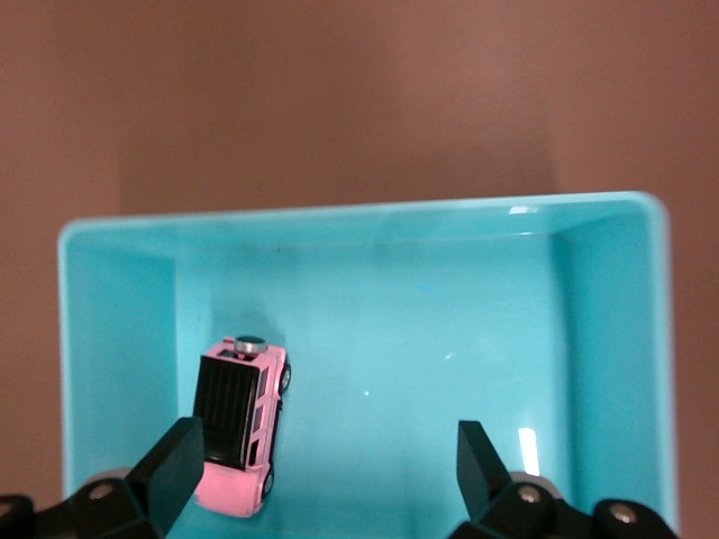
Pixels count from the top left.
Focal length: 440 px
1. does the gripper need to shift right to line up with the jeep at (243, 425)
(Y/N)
N
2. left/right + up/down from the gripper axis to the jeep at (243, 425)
6.3 cm left / 4.9 cm down
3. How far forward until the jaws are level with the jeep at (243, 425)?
10.3 cm
